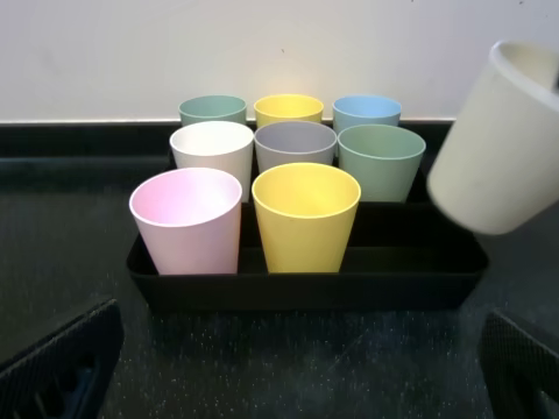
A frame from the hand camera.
Operator: Which direction would be a mistaken instruction for sliding from the white cup @ column 210, row 141 over to the yellow cup @ column 305, row 192 in this image, left or right?
Robot: Left.
Operator: Someone told to hand over the right one of the yellow cup @ column 305, row 192 and the white cup @ column 210, row 141, as seen in this photo, gives the yellow cup @ column 305, row 192. Was that wrong?
Robot: No.
Operator: Should a gripper that must stay clear of the pale green cup @ column 377, row 147 avoid moving left from the pink cup @ column 184, row 204, as seen by the camera?
Robot: No.
Operator: If this photo were mirrored left-to-right, would the pink cup @ column 184, row 204 appear on the right or left of the pale green cup @ column 377, row 147?
Robot: Right.
